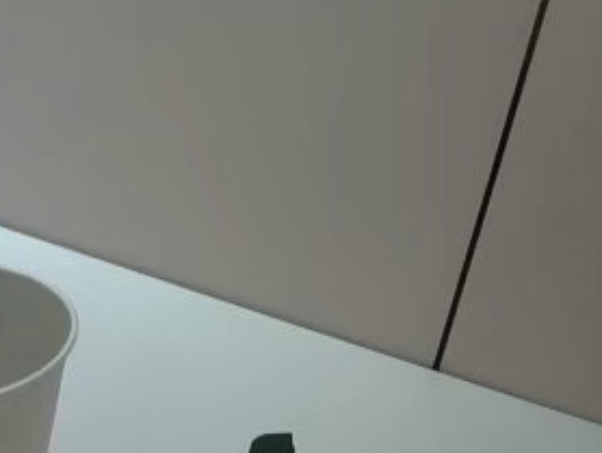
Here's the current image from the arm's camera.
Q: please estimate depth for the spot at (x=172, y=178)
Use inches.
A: Close to 21.2 inches.
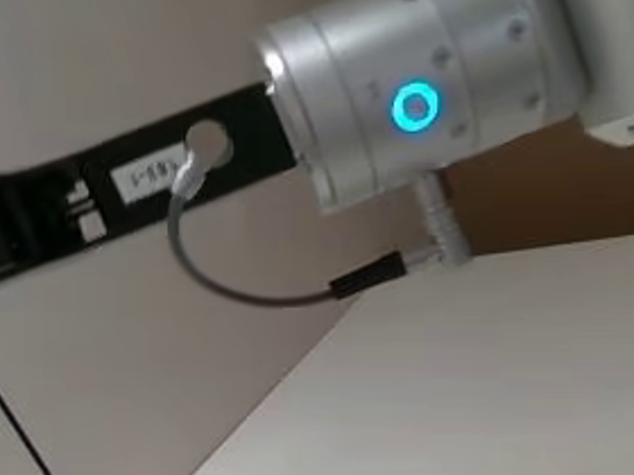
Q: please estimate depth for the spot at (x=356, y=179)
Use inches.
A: Close to 10.3 inches.
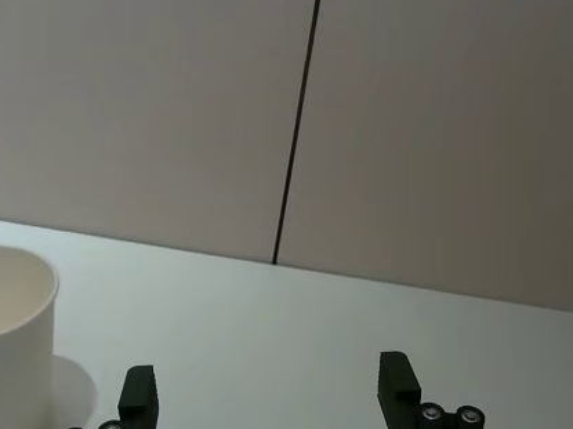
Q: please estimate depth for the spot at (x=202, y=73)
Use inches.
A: Close to 17.4 inches.
